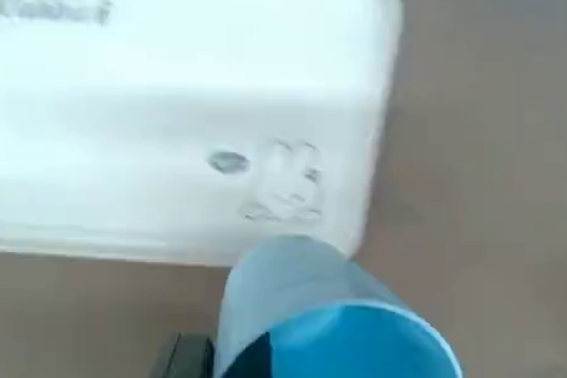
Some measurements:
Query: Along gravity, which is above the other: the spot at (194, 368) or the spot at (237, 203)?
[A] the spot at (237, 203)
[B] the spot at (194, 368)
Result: B
